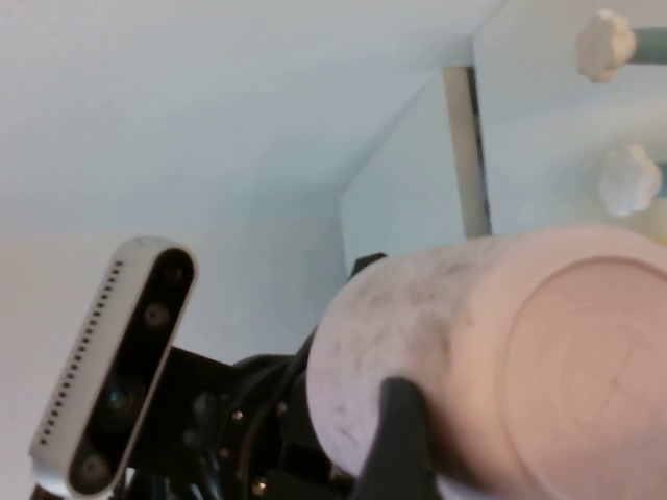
Can you estimate how far pixel (455, 111) is from pixel (573, 169)? (in inches) Digits only. -> 8.7
How far is pixel (138, 65) to pixel (16, 449)? (in inches) Digits only. -> 32.4
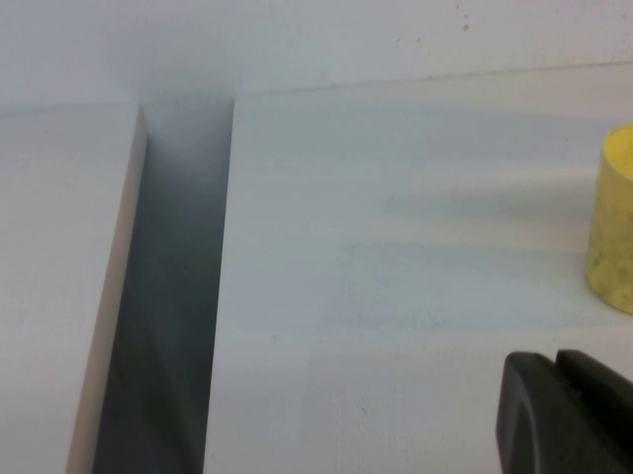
Can you estimate how far pixel (75, 123) is from pixel (352, 392)? (in inches) Digits only. -> 15.2
How far is pixel (229, 356) to pixel (341, 189)? (in inches) Digits only. -> 6.4
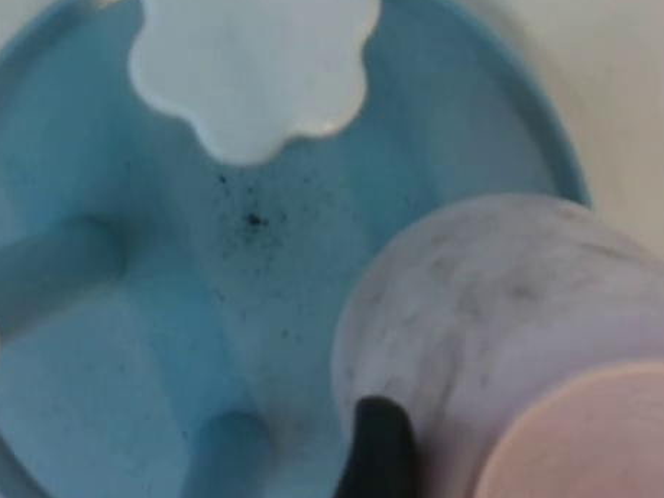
Can you estimate how far pixel (119, 165) is from pixel (109, 165)? (in inches) Digits only. -> 0.1
How far is pixel (26, 96) to pixel (352, 190)? (in inches) Digits only. -> 3.7
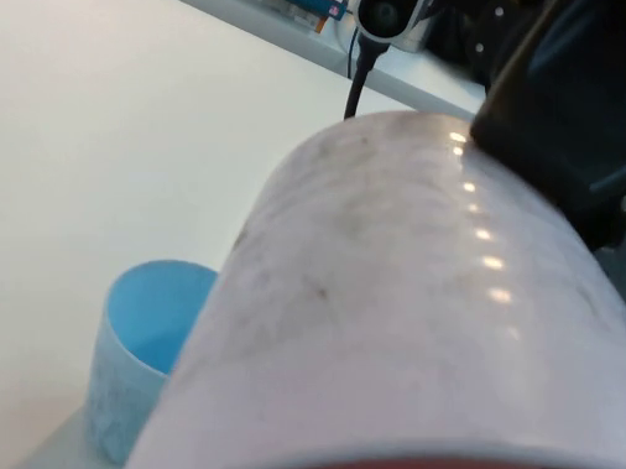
Can you estimate how far pixel (36, 326) is from pixel (62, 349)? (in inches) Digits only. -> 0.9
How far is pixel (120, 465) to pixel (20, 215)? (in inches) Digits only. -> 8.1
